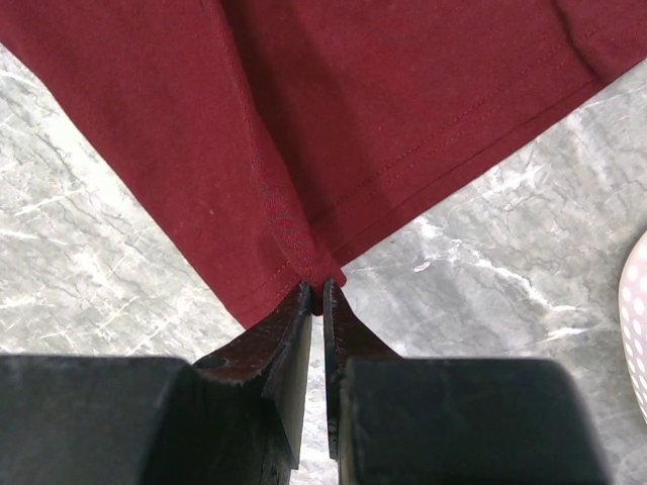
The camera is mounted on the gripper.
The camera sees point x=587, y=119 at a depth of 18 centimeters.
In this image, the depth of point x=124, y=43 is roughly 18 centimeters.
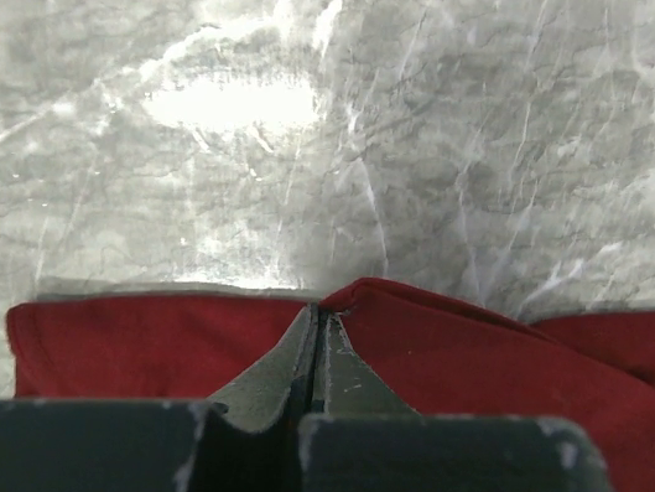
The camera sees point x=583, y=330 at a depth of 19 centimeters.
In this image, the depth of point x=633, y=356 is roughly 19 centimeters.
